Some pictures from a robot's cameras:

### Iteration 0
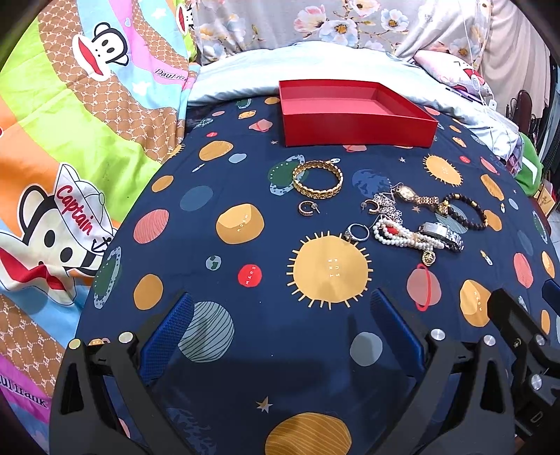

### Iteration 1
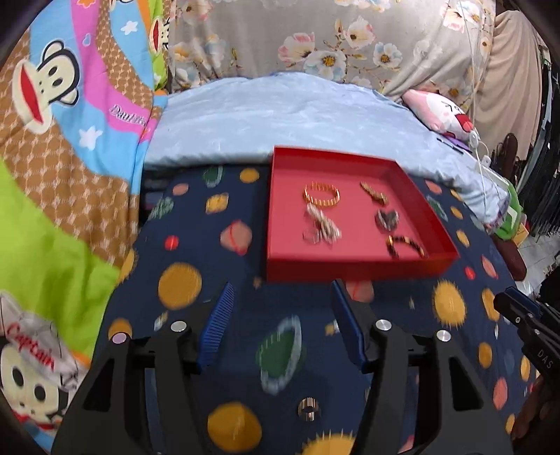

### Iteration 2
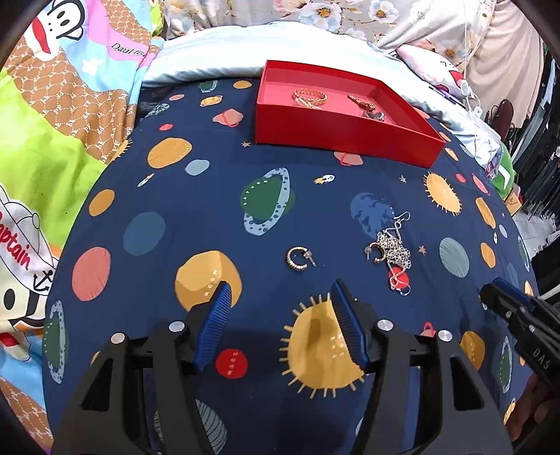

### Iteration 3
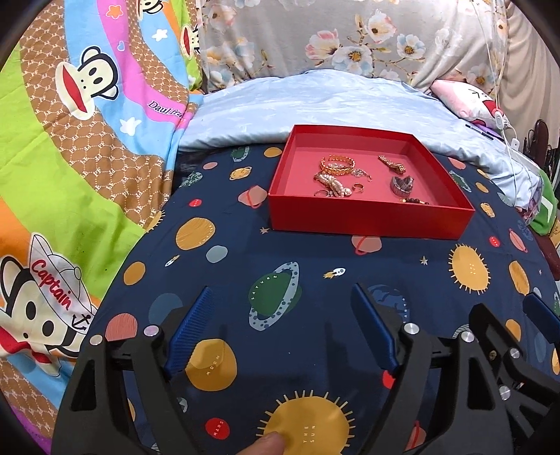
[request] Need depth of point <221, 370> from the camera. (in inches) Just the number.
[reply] 5.5
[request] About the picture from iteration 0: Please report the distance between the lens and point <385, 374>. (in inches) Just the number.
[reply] 4.2
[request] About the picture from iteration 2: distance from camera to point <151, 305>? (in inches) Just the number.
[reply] 4.8
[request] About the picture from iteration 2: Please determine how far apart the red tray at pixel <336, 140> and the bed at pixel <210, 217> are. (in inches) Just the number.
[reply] 6.2
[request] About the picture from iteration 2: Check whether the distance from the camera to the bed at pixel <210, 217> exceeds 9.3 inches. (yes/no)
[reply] No
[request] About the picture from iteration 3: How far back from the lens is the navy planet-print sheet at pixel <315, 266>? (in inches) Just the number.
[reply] 8.2
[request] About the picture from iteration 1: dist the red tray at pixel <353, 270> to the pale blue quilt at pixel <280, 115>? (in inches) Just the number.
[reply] 18.8
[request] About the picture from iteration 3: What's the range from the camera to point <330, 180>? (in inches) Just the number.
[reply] 11.4
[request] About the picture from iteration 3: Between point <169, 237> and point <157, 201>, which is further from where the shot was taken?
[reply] point <157, 201>
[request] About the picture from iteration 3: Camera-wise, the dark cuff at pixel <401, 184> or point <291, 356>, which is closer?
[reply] point <291, 356>
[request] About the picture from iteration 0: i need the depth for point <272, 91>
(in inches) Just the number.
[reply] 17.3
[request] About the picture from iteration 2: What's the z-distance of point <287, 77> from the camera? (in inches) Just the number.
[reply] 13.6
